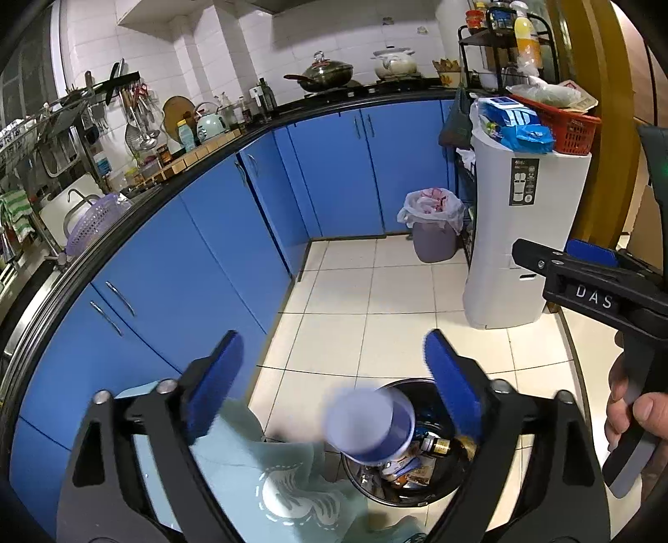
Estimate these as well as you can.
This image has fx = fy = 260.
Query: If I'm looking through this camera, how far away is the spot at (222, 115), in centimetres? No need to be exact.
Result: 116
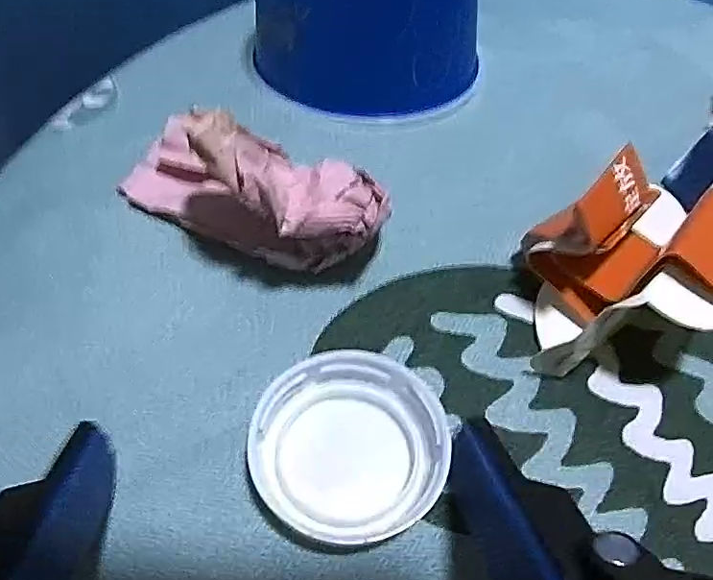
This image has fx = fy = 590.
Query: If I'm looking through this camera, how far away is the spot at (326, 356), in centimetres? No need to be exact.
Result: 13
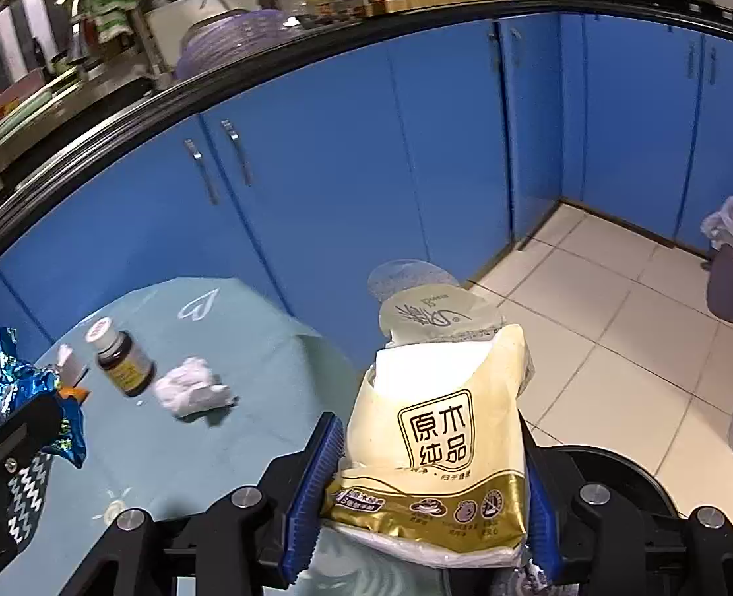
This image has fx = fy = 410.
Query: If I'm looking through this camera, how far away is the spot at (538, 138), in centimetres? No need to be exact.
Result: 110
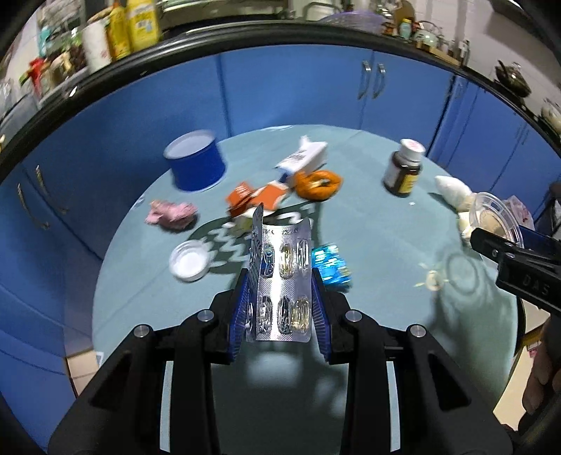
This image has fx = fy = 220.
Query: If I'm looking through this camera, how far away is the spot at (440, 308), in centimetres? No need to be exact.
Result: 16
